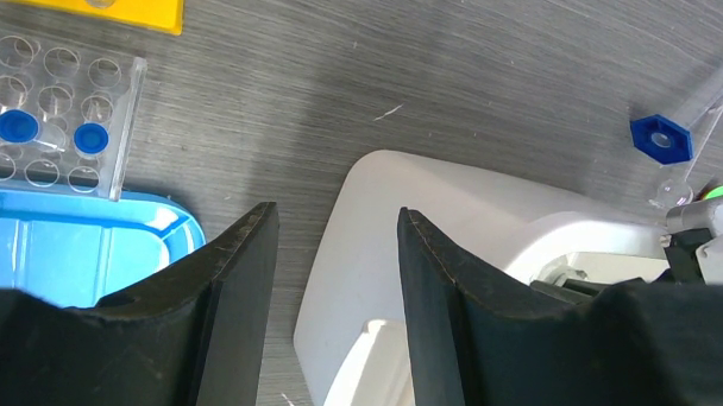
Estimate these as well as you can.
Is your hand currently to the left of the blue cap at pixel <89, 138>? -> nope
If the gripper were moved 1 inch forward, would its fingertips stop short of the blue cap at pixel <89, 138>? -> yep
